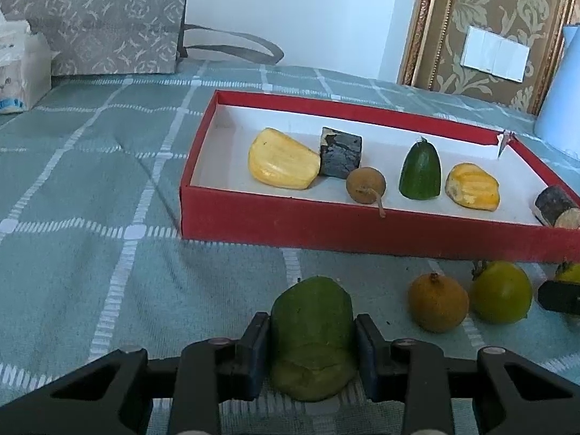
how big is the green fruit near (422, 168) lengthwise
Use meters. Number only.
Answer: 0.046
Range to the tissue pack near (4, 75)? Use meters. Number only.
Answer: 0.300
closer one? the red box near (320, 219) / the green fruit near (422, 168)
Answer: red box
